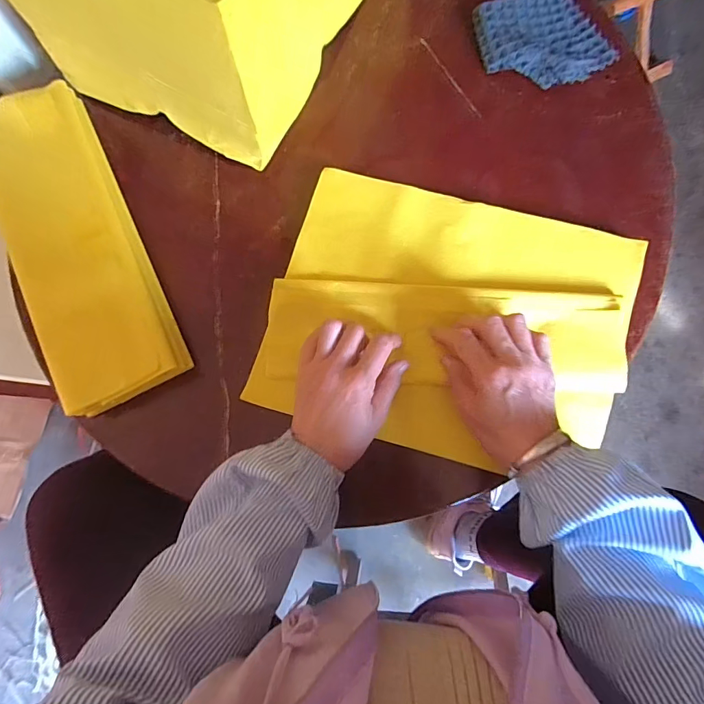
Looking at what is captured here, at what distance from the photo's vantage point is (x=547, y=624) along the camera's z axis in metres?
0.260

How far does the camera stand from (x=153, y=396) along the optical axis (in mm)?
468

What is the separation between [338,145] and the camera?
49.6 centimetres

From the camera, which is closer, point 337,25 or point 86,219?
point 86,219

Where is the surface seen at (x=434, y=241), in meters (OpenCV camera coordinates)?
(0.088, -0.115, 0.439)

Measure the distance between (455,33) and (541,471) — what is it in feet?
1.670

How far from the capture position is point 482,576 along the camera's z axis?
0.838 m

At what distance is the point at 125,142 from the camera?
0.524m

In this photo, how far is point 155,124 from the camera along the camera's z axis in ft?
1.675

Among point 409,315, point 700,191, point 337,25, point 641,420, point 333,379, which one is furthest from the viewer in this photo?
point 700,191

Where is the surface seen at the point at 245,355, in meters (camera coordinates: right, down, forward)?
(-0.110, 0.005, 0.437)

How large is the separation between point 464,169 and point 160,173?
0.351 meters

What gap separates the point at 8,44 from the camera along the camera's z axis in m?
0.523

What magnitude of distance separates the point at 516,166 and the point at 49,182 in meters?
0.492

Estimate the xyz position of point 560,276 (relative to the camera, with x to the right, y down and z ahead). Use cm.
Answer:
(21.3, -7.6, 41.7)

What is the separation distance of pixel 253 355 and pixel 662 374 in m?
0.887

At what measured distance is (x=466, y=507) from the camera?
761mm

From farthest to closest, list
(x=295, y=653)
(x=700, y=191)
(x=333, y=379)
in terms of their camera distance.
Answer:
(x=700, y=191) → (x=333, y=379) → (x=295, y=653)

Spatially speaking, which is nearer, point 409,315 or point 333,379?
point 333,379

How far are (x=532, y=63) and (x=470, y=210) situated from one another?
0.195m

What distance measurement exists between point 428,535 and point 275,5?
84.3 centimetres

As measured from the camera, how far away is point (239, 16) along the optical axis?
32.1cm

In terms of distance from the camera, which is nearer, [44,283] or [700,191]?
[44,283]
